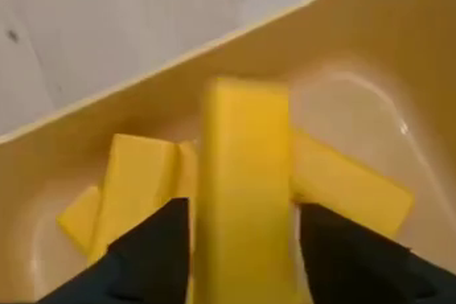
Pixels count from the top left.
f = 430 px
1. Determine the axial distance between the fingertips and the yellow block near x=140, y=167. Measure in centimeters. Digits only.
4.8
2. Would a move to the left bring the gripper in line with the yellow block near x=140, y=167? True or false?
true
